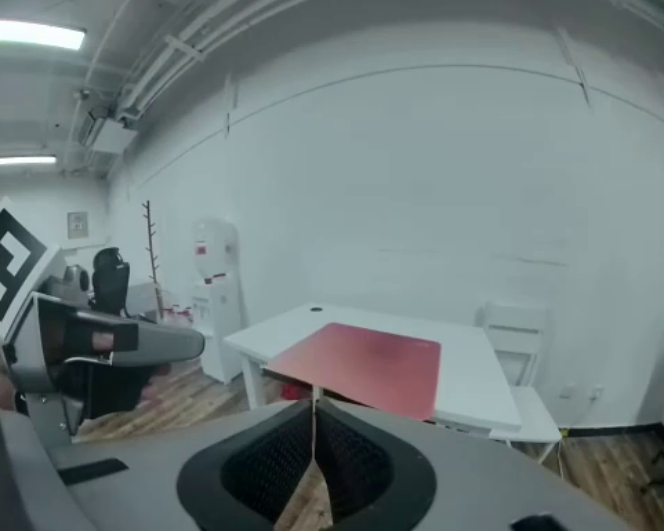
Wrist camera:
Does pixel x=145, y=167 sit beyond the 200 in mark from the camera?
nope
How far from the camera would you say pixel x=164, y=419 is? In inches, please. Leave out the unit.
37.0
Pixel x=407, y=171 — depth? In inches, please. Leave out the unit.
41.6
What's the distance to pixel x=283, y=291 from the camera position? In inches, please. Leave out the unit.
55.7
